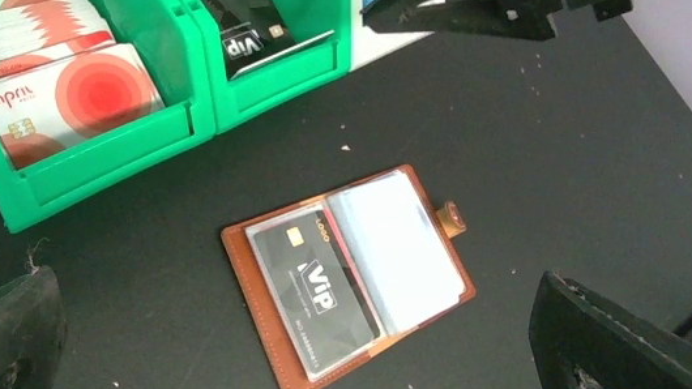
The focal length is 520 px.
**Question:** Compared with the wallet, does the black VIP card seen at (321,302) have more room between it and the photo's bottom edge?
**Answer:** no

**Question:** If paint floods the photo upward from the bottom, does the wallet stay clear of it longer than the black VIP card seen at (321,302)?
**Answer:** yes

